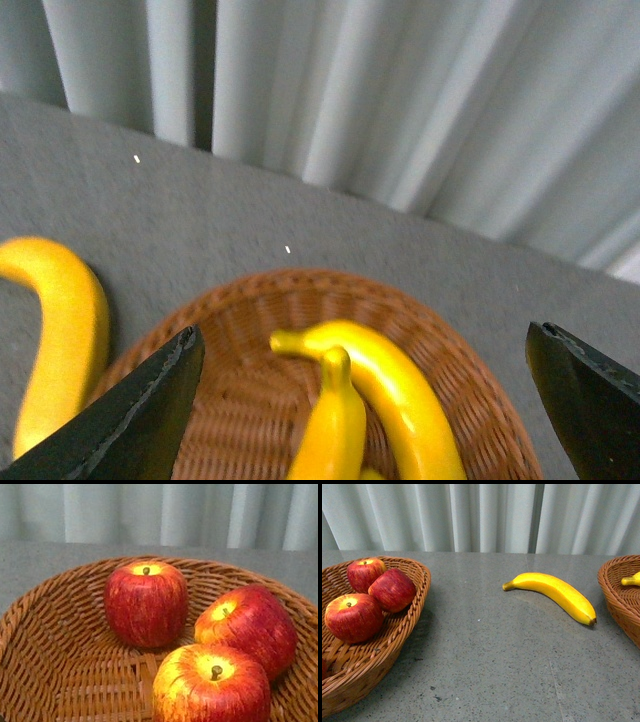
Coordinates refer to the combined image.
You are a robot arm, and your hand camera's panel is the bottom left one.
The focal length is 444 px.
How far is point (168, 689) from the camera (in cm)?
24.9
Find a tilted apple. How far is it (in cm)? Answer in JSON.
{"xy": [247, 627], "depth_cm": 29.1}
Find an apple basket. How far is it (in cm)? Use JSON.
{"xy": [69, 708], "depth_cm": 31.7}
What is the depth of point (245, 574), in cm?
39.7
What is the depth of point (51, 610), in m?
0.366
